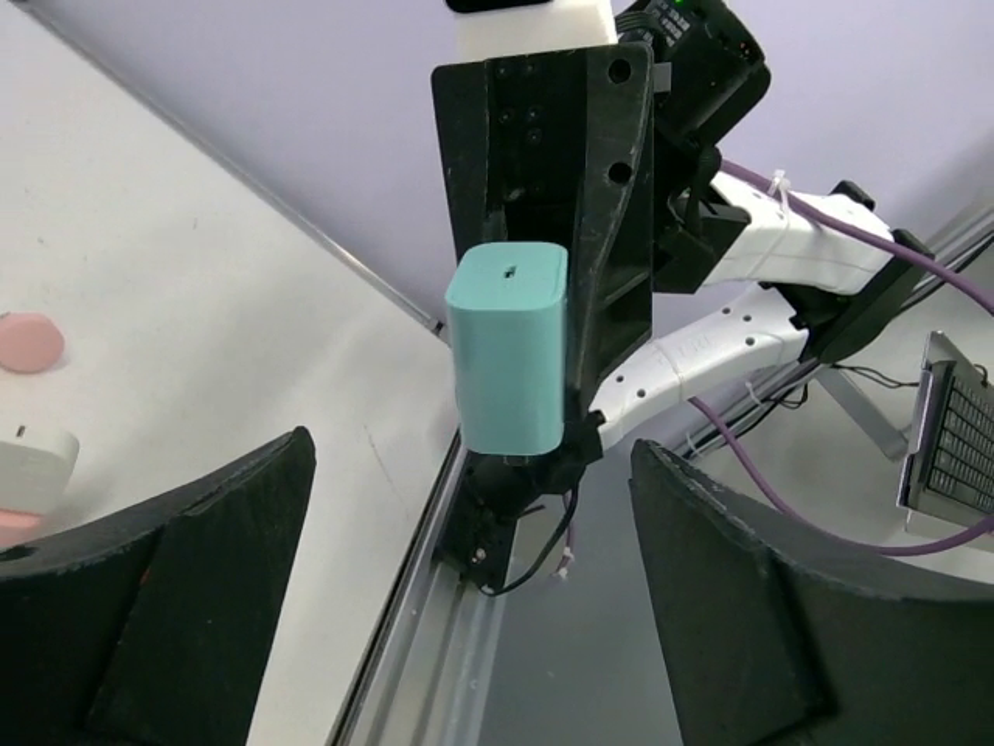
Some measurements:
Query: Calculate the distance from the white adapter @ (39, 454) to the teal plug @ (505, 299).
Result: Somewhere around 268mm.
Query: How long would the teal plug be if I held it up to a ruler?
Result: 55mm, roughly.
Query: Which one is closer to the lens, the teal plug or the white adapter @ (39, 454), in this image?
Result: the teal plug
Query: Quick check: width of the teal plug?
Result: Around 27mm, I'd say.
